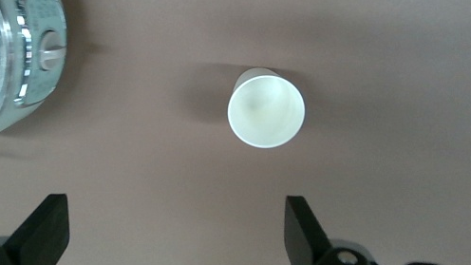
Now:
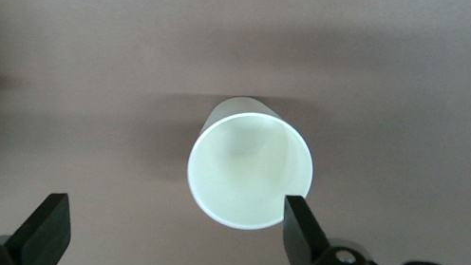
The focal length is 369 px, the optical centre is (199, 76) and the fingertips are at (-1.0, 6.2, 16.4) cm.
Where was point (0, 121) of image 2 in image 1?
[92, 75]
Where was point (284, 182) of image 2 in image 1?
[284, 124]
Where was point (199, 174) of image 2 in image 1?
[233, 117]
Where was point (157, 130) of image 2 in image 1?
[201, 88]
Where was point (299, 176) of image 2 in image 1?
[295, 120]
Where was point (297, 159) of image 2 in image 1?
[295, 109]
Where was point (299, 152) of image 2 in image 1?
[297, 105]
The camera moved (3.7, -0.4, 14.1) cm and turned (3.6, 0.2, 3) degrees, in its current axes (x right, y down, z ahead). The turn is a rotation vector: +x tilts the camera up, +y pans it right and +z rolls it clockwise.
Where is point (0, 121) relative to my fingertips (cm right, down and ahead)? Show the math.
In image 1: (92, 75)
Lens distortion: small
With the camera's turn undone = (92, 75) rotated by (-3.6, -0.2, -3) degrees = (91, 104)
Shift in x = 91 - 0 = 91 px
Pixels from centre = 91 - 199 = -108 px
Depth = (focal length * move right - pixels from centre * move ahead) / shift = (369 * 3.7 - (-108) * 14.1) / 91 = (1365.3 - (-1522.8)) / 91 = 2888.1 / 91 = 31.7 cm
Right of the camera ~ -17.2 cm
Down from the camera ~ 3.9 cm
From the fingertips = (right, down, depth) - fingertips = (-17.2, 3.9, 31.7) - (-1.0, 6.2, 16.4) = (-16.2, -2.3, 15.3) cm
Is that point where the fingertips would close? no
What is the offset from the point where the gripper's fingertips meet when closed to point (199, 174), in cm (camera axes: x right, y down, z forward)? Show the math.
In image 1: (233, 117)
Lens distortion: small
With the camera's turn undone = (233, 117) rotated by (-3.6, -0.2, -3) degrees = (235, 139)
Shift in x = 235 - 199 = 36 px
Pixels from centre = 235 - 199 = 36 px
Depth = (focal length * move right - pixels from centre * move ahead) / shift = (369 * 3.7 - 36 * 14.1) / 36 = (1365.3 - 507.6) / 36 = 857.7 / 36 = 23.8 cm
Right of the camera = (x - centre x) * depth / focal length = (199 - 199) * 23.8 / 369 = 0.0 cm
Down from the camera = (y - centre y) * depth / focal length = (174 - 76) * 23.8 / 369 = 6.3 cm
From the fingertips = (right, down, depth) - fingertips = (0.0, 6.3, 23.8) - (-1.0, 6.2, 16.4) = (1.0, 0.1, 7.4) cm
Is that point where the fingertips would close? no
